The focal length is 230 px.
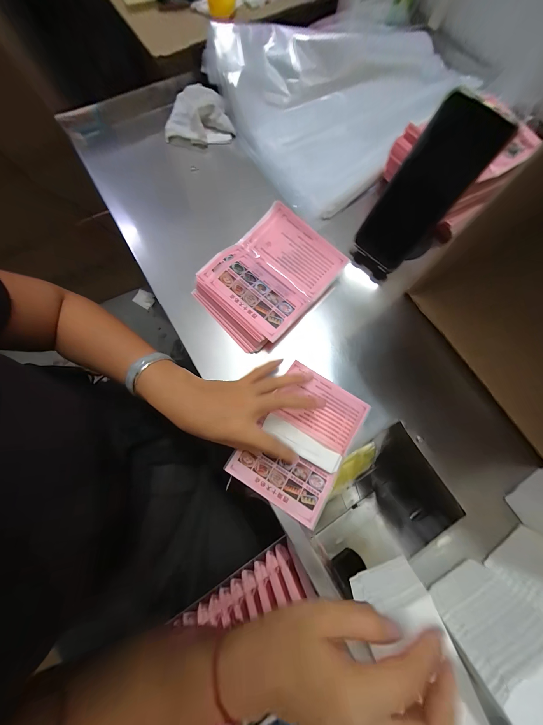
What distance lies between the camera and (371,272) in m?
0.363

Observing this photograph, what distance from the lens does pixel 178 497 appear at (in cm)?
35.9

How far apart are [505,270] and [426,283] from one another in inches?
12.49

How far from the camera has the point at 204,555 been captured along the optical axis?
36.1cm

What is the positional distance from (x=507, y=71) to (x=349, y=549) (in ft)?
2.567

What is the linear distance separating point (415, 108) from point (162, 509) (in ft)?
2.529

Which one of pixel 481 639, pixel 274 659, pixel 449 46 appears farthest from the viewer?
pixel 449 46

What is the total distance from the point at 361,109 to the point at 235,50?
0.214m

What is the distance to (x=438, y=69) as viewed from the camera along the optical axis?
1.445ft

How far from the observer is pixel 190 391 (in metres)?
0.251

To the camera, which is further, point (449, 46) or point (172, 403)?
point (449, 46)

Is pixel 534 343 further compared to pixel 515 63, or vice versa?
pixel 534 343

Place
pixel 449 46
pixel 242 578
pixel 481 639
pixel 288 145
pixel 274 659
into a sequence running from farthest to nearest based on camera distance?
pixel 449 46 → pixel 288 145 → pixel 242 578 → pixel 481 639 → pixel 274 659

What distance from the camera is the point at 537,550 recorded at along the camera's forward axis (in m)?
0.243

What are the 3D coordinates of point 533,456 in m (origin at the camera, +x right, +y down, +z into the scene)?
(0.342, 0.123, 0.304)

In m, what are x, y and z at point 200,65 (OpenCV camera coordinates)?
(-0.114, -0.478, 0.376)

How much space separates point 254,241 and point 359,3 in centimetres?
49.2

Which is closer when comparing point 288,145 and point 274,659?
point 274,659

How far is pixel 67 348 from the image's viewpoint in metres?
0.280

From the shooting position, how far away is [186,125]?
39.2cm

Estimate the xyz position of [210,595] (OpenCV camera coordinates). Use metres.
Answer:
(-0.086, 0.329, 0.329)

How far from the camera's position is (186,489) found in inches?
14.73

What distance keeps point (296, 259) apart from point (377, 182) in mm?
205
